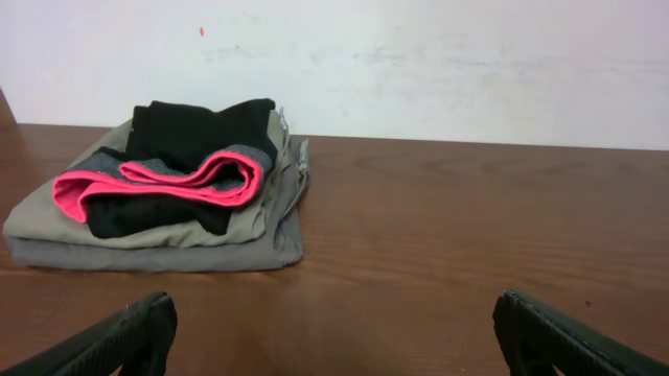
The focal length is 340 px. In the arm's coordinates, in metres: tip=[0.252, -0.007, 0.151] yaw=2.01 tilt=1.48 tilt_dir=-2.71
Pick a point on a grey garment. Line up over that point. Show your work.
Grey garment: pixel (275, 251)
Spot straight below the gripper: below the picture
Offset right in the picture ≈ -0.049 m
Offset up in the picture ≈ 0.176 m
Picture right, in the arm's axes = (cos(yaw), sin(yaw)) = (cos(2.01), sin(2.01)) = (-0.425, 0.905)
Picture up, in the arm's axes = (-sin(yaw), cos(yaw)) = (-0.905, -0.425)
Move = offset right * picture right + offset up * picture up = -0.049 * (-0.425, 0.905) + 0.176 * (-0.905, -0.425) = (-0.138, -0.119) m
Goal = tip + move = (0.252, -0.007) + (-0.138, -0.119) = (0.114, -0.126) m
Distance to move = sqrt((-0.138)^2 + (-0.119)^2) = 0.182 m
Lined up already (within 0.02 m)? 0.182 >= 0.02, so no
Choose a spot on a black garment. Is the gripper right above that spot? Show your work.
Black garment: pixel (180, 132)
Spot straight below the gripper: below the picture
Offset right in the picture ≈ -0.180 m
Offset up in the picture ≈ 0.311 m
Picture right, in the arm's axes = (cos(yaw), sin(yaw)) = (cos(2.01), sin(2.01)) = (-0.425, 0.905)
Picture up, in the arm's axes = (-sin(yaw), cos(yaw)) = (-0.905, -0.425)
Move = offset right * picture right + offset up * picture up = -0.180 * (-0.425, 0.905) + 0.311 * (-0.905, -0.425) = (-0.205, -0.295) m
Goal = tip + move = (0.252, -0.007) + (-0.205, -0.295) = (0.047, -0.302) m
Distance to move = sqrt((-0.205)^2 + (-0.295)^2) = 0.359 m
Lined up (within 0.02 m)? 0.359 >= 0.02, so no
